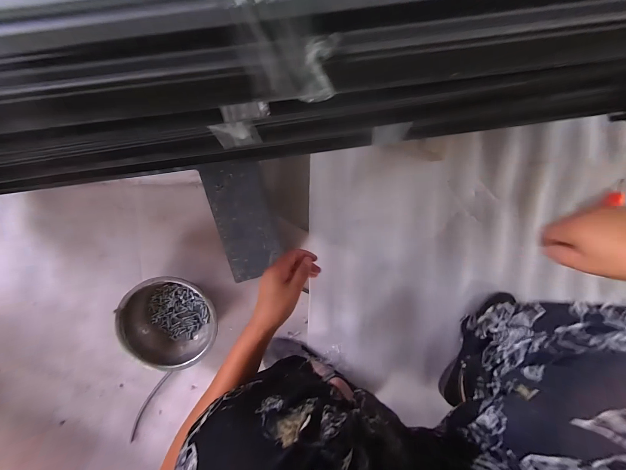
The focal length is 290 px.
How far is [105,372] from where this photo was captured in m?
0.606

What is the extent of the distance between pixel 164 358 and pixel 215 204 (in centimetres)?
35.2

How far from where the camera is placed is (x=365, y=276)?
580 millimetres

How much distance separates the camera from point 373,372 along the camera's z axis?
0.611m

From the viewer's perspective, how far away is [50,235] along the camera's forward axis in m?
0.568

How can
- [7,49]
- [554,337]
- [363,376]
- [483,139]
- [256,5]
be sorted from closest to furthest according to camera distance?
1. [256,5]
2. [7,49]
3. [554,337]
4. [483,139]
5. [363,376]

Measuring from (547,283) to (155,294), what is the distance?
814 mm

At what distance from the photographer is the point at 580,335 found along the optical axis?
0.881 ft

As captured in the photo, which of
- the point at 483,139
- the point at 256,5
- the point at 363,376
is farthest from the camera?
the point at 363,376

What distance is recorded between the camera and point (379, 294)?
0.587 metres

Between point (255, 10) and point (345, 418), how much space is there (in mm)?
301

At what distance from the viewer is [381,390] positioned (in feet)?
2.031

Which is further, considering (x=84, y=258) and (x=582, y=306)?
(x=84, y=258)

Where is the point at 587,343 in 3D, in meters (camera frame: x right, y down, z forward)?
(0.243, 0.096, 0.254)

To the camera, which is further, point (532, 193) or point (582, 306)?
point (532, 193)

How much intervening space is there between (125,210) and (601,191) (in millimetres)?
949

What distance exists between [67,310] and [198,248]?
0.969 ft

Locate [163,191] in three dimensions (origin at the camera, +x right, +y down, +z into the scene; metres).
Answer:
(-0.285, -0.083, 0.545)

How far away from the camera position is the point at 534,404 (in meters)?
0.280

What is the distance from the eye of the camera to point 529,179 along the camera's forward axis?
557 mm

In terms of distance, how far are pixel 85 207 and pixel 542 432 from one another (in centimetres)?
77.1

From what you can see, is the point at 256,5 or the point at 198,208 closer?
the point at 256,5

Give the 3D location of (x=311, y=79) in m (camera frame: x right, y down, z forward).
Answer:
(-0.001, -0.102, 0.187)
